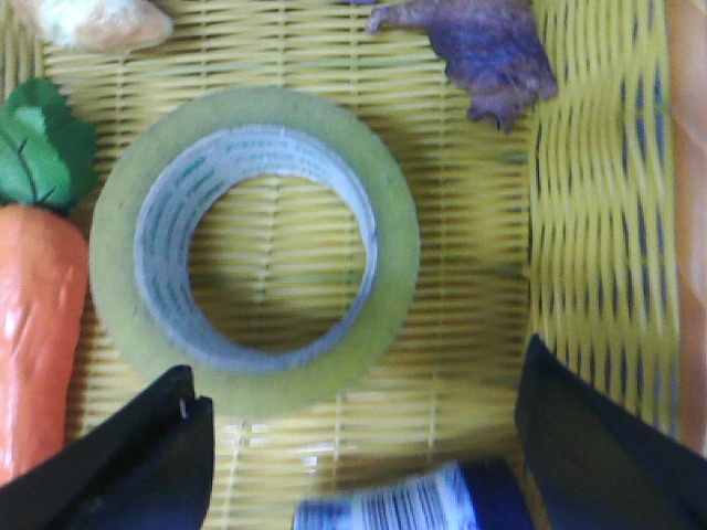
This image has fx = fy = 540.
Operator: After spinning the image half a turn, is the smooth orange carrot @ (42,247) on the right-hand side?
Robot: yes
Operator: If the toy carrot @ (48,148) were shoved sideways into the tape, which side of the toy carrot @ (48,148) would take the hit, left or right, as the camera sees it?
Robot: right
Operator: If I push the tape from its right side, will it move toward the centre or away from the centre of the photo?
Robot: away from the centre
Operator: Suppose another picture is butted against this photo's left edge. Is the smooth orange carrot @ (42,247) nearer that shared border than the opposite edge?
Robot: yes
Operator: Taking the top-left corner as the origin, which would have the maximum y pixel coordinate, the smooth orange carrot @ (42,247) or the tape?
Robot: the smooth orange carrot
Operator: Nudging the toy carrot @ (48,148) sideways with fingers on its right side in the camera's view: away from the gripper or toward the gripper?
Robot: away from the gripper
